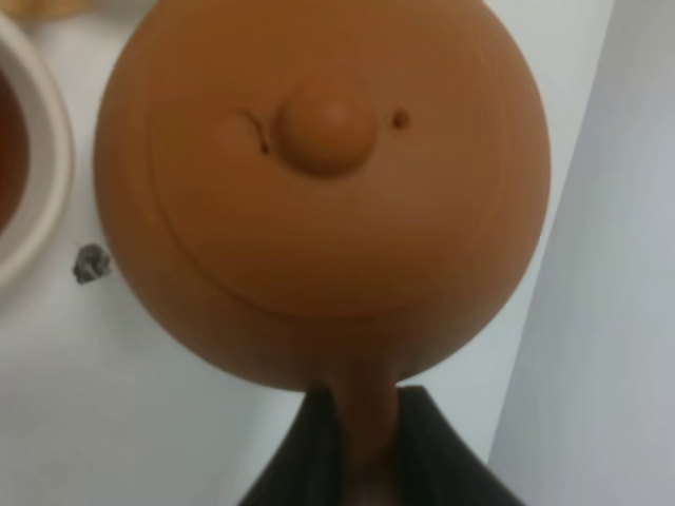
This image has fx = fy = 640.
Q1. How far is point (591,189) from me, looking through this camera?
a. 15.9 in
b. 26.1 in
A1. a. 15.9 in

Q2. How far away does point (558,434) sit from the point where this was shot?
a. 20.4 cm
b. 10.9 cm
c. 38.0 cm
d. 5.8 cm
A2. c. 38.0 cm

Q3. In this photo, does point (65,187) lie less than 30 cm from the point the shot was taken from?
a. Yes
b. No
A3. a. Yes

